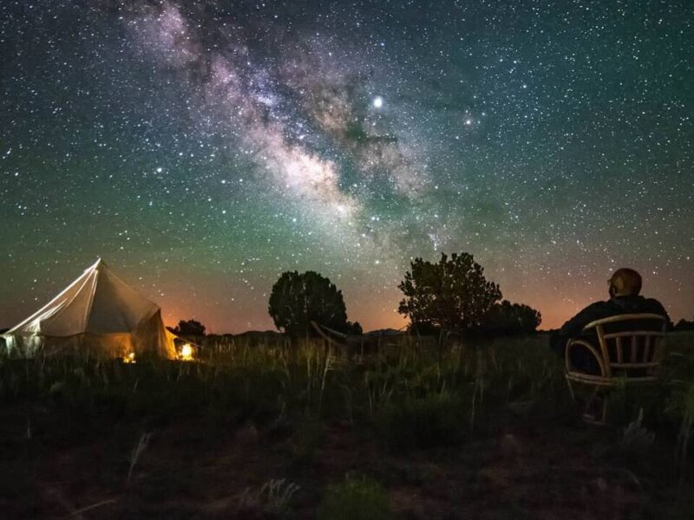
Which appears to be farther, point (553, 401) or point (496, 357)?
point (496, 357)

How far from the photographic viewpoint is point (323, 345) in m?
13.3

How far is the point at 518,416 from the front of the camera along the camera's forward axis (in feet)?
16.7

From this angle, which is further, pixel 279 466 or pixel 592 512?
pixel 279 466

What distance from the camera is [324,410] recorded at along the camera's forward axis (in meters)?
5.32

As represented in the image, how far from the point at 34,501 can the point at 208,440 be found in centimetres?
142

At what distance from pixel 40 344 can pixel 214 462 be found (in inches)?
455

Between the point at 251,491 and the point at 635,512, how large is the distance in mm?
1965

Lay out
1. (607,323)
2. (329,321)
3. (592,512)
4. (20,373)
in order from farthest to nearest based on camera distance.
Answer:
(329,321)
(20,373)
(607,323)
(592,512)

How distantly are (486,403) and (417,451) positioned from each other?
1562mm

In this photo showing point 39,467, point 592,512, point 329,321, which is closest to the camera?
point 592,512

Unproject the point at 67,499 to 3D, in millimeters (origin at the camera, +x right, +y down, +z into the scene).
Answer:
(-1475, 1265, 3342)

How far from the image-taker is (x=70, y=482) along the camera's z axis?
3646 millimetres

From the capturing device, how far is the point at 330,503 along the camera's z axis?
2.84 m

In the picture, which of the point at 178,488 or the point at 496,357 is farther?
the point at 496,357

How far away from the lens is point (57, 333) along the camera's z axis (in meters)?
14.4

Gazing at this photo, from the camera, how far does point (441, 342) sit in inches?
470

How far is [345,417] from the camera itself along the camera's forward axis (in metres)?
5.17

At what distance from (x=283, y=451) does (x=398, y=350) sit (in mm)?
7062

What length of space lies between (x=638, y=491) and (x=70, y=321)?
13776 mm

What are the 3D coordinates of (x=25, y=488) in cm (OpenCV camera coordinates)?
(-177, 126, 349)

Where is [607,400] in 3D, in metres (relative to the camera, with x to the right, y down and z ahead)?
(1.96, 1.06, 4.75)

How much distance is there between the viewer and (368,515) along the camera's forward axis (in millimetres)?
2727
